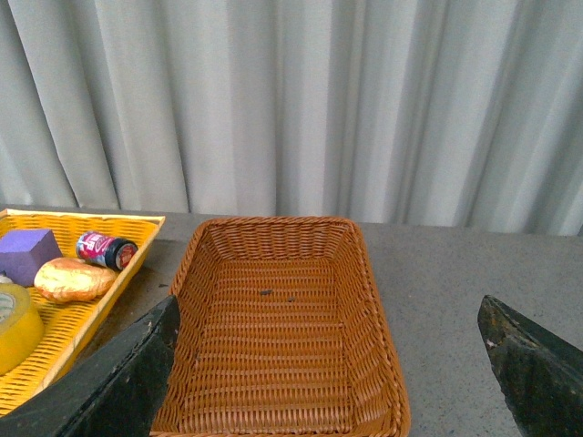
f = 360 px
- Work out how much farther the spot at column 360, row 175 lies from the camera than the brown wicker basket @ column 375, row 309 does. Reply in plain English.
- 0.292 m farther.
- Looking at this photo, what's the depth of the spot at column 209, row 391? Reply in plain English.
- Approximately 0.368 m.
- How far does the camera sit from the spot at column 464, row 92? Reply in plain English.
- It's 0.574 m away.
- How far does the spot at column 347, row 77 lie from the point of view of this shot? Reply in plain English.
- Roughly 0.601 m from the viewpoint.
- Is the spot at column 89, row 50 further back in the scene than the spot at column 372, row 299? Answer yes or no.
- Yes.
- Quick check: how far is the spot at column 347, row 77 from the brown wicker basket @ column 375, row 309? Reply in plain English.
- I get 0.392 m.
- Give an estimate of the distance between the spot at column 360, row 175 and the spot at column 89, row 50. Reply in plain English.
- Roughly 0.509 m.
